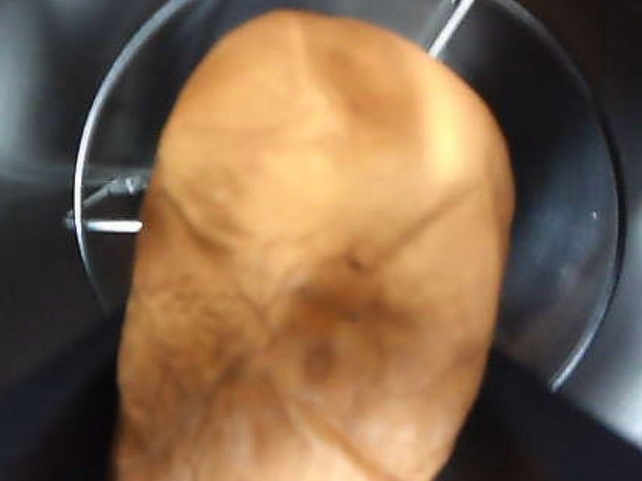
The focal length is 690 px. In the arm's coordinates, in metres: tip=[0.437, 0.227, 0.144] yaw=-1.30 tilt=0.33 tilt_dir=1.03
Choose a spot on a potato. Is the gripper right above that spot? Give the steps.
Potato: pixel (317, 282)
Spot straight below the gripper: (279, 324)
Gap right in the image ~ 0.012 m
Gap up in the image ~ 0.020 m
Image right, in the arm's axes = (cos(yaw), sin(yaw)) = (cos(-1.30), sin(-1.30)) = (0.267, -0.964)
Image up, in the arm's axes = (-sin(yaw), cos(yaw)) = (0.964, 0.267)
Move = gap right * image right + gap up * image up = 0.012 * (0.267, -0.964) + 0.020 * (0.964, 0.267) = (0.022, -0.006) m
Goal = tip + move = (0.437, 0.227) + (0.022, -0.006) = (0.459, 0.221) m
Length of the move = sqrt(0.022**2 + (-0.006)**2) = 0.023 m
Lined up (within 0.02 m)? 0.023 >= 0.02, so no
